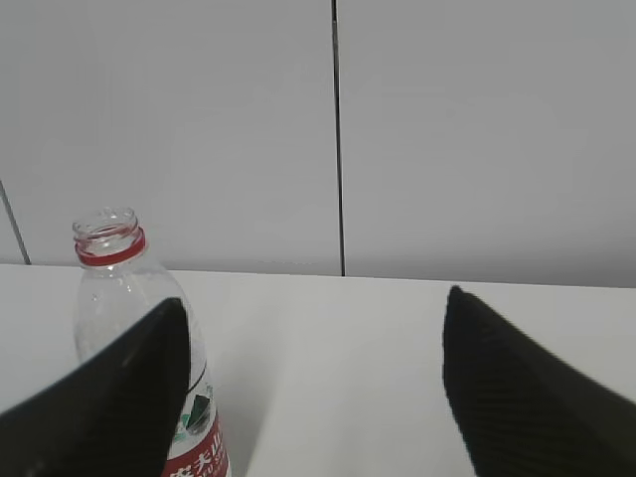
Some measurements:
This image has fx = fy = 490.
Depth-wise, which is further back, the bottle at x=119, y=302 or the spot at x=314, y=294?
The farther one is the spot at x=314, y=294.

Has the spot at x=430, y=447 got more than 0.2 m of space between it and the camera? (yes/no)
Yes.

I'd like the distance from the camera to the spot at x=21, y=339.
Maybe 0.501 m.

